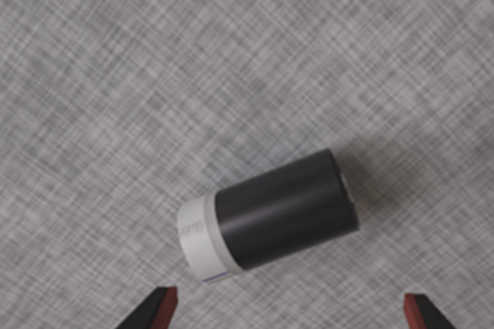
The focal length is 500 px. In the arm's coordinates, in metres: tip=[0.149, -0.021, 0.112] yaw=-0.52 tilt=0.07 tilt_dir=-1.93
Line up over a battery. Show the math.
Battery: at (267, 217)
Going straight down, the gripper lands at: (291, 237)
Error right in the image ≈ -0.008 m
Error up in the image ≈ 0.008 m
Image right, in the arm's axes = (cos(yaw), sin(yaw)) = (cos(-0.52), sin(-0.52)) = (0.868, -0.497)
Image up, in the arm's axes = (-sin(yaw), cos(yaw)) = (0.497, 0.868)
Move = error right × image right + error up × image up = -0.008 × (0.868, -0.497) + 0.008 × (0.497, 0.868) = (-0.003, 0.011) m
Target = tip + move = (0.149, -0.021) + (-0.003, 0.011) = (0.146, -0.010) m
Distance to move = √((-0.003)² + 0.011²) = 0.011 m
Already lined up (within 0.02 m)? 0.011 < 0.02, so yes
